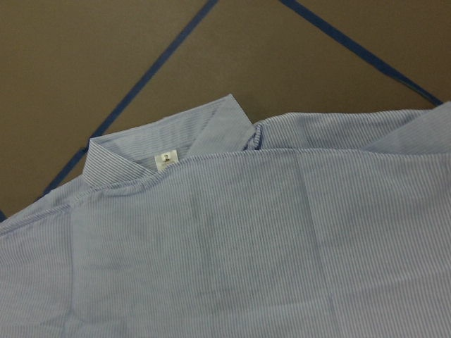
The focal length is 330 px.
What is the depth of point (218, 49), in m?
0.352
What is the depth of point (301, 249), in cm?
29.8
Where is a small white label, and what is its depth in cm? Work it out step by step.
Pixel: (170, 158)
Edge pixels: (156, 164), (177, 157)
Size in the image = sqrt((177 - 156)^2 + (164 - 157)^2) = 22 px
Physical size: about 2.4 cm
Distance from the camera = focal length * physical size / size in the image = 330 * 2.4 / 22 = 36.0 cm
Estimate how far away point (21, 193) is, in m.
0.375
